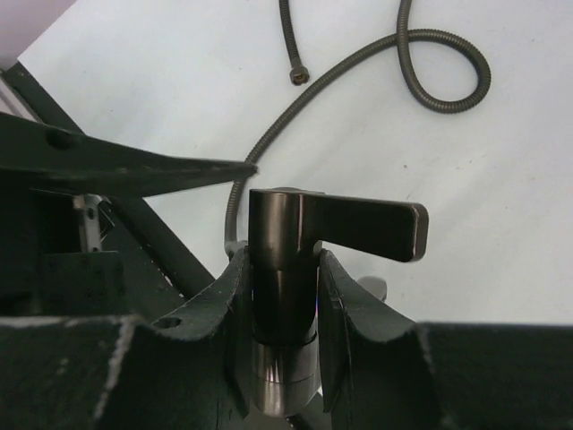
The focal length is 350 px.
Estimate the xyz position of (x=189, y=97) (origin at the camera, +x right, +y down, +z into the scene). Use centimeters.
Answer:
(-13.9, -16.5, 48.1)

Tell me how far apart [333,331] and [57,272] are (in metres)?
0.125

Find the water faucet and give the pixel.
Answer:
[279,235]

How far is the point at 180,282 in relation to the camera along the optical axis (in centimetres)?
41.8

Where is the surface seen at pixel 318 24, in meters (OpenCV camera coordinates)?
(0.038, -0.262, 0.473)

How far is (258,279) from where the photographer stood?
0.132 m

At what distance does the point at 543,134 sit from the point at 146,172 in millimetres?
423

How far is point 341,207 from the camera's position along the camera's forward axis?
4.49 inches

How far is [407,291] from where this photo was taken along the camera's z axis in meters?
0.367

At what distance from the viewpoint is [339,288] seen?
0.326ft

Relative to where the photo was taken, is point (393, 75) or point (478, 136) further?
point (393, 75)

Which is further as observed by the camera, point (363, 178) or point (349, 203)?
point (363, 178)

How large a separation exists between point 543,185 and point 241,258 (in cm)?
37.9

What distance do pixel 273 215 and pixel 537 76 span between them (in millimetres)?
434

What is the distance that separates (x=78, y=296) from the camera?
0.484ft

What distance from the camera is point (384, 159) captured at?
1.341 feet

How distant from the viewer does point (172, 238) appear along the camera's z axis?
0.435 meters

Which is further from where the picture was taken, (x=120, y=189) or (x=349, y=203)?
(x=120, y=189)
